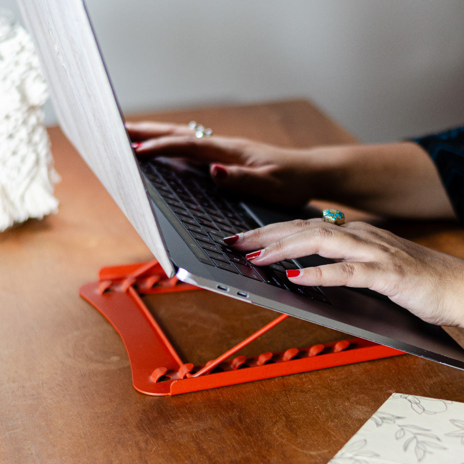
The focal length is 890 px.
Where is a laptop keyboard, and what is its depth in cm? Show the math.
Position in the image: (217, 225)
Edges: (141, 161), (328, 303)
Span in pixels = √((328 − 141)² + (303 − 161)²) = 235 px
Actual span ≈ 17.7 cm
Distance from the camera = focal length × actual span ÷ span in pixels = 890 × 17.7 ÷ 235 = 67.0 cm
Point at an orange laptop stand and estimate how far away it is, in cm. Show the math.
Position in the image: (217, 371)
Edges: (82, 295), (403, 352)
Span in pixels = √((403 − 82)² + (352 − 295)²) = 326 px
Actual span ≈ 22.2 cm
Distance from the camera = focal length × actual span ÷ span in pixels = 890 × 22.2 ÷ 326 = 60.6 cm
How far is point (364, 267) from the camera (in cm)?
59.0
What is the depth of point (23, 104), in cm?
75.6
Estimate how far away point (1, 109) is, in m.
0.74
